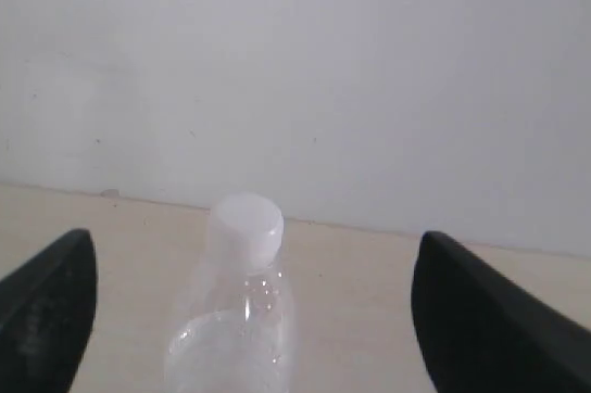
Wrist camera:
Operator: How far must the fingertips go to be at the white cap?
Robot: The gap between the jaw tips and the white cap is about 4.2 inches.
